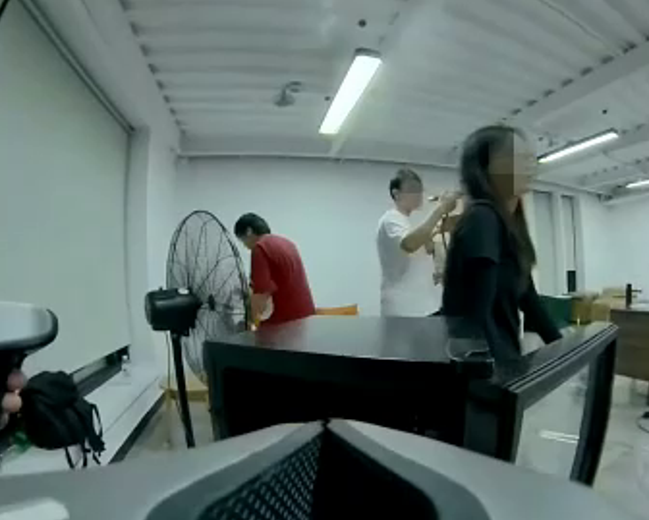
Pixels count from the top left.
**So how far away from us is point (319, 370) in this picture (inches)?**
14.2 inches

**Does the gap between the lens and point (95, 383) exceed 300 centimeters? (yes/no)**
No

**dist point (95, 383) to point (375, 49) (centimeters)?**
369.3 centimeters

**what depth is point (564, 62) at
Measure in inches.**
81.6 inches

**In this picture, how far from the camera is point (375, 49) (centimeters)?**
224.7 centimeters

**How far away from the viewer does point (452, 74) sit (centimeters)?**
254.8 centimeters

